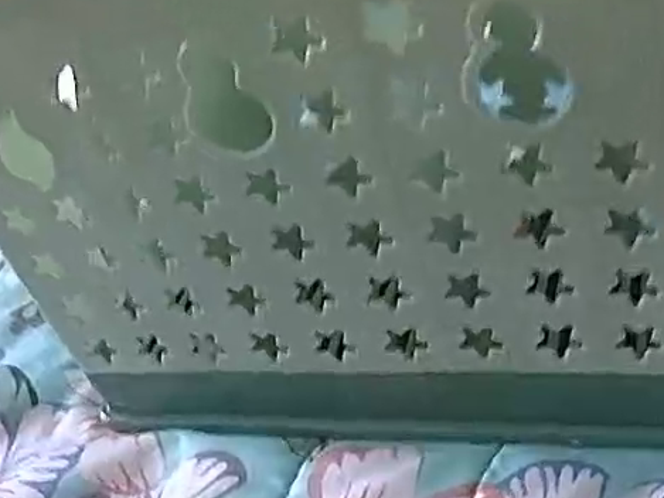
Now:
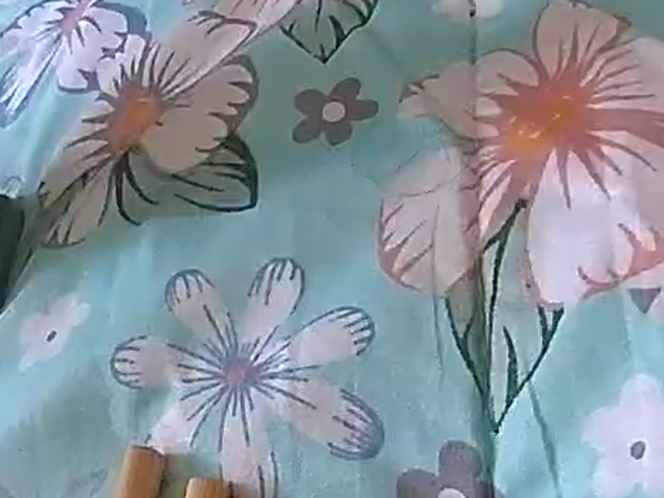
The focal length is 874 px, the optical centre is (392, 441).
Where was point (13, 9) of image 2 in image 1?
hidden
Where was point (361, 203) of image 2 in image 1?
out of view
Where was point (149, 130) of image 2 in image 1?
out of view
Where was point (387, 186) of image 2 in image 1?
out of view
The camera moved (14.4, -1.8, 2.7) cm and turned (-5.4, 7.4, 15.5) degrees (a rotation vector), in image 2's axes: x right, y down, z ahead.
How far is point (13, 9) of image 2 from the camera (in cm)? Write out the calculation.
In image 1: hidden, so can't triangulate
Estimated depth ≈ 25.0 cm
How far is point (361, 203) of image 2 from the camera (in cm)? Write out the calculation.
In image 1: out of view, so can't triangulate
Estimated depth ≈ 14.8 cm
